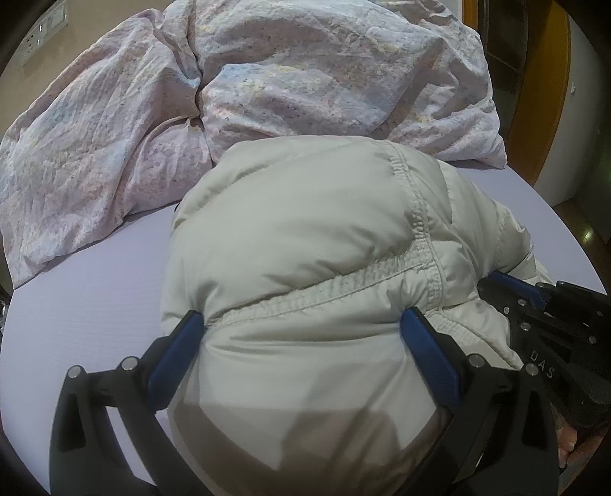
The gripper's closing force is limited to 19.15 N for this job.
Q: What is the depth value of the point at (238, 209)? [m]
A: 0.117 m.
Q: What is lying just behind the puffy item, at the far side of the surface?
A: crumpled floral-patterned fabric
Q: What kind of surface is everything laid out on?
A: a smooth, pale lavender surface
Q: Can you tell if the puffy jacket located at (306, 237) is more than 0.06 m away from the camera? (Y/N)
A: Y.
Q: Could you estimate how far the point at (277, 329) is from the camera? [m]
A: 0.093 m.
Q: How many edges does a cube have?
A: 12 edges
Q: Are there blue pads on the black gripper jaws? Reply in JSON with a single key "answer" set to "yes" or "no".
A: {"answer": "yes"}
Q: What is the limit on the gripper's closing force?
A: The closing force is limited to 19.15 N.
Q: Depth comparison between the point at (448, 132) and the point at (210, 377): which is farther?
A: The point at (448, 132).
